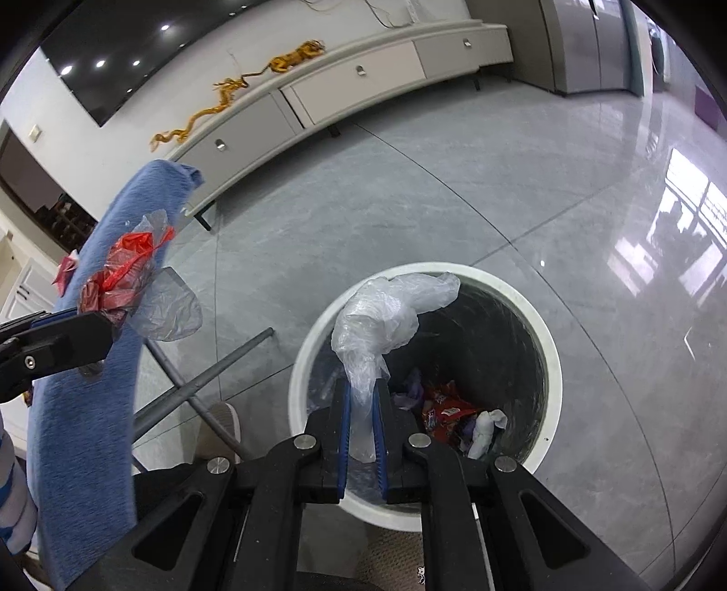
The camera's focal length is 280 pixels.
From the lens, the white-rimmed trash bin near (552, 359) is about 7.3 inches away.
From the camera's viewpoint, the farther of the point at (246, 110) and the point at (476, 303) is the point at (246, 110).
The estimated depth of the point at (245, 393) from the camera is 24.2 inches.
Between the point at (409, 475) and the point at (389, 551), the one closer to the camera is the point at (409, 475).
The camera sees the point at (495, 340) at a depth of 10.8 inches.
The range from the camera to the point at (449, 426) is 13.3 inches.
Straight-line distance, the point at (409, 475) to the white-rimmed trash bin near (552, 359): 7.4 inches.
